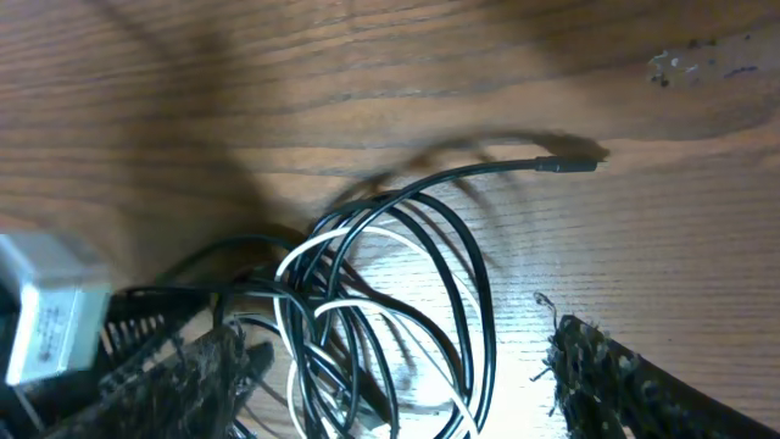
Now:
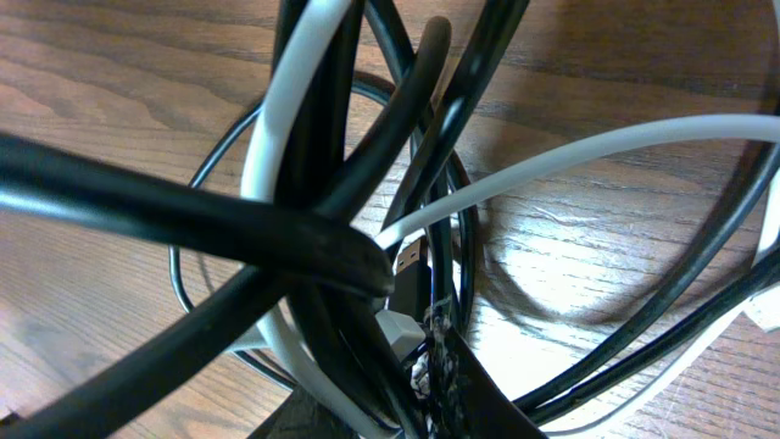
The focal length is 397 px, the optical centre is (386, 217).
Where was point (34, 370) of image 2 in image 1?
out of view
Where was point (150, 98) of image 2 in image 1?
[119, 201]
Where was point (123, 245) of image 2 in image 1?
hidden
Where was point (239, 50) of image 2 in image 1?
[181, 162]
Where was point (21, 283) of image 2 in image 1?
out of view
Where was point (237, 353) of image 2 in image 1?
hidden
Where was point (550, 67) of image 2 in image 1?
[351, 147]
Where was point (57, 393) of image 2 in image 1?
out of view
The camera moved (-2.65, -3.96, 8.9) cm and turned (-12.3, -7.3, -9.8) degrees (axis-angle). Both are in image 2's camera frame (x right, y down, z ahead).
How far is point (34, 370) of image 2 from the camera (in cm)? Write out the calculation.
Match in image 1: out of view, so can't triangulate
Depth ≈ 38.9 cm
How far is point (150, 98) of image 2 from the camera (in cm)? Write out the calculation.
Match in image 1: (119, 201)
Lens distortion: small
Without the rotation = (119, 201) rotated by (12.3, 7.3, 9.8) degrees = (191, 78)
Parallax in x = 191 - 150 = 41 px
Pixels from centre = 191 - 386 = -195 px
Depth = (focal length * move right - pixels from centre * move ahead) / parallax = (397 * (-2.65) - (-195) * 8.9) / 41 = (-1052.05 - (-1735.5)) / 41 = 683.45 / 41 = 16.7 cm
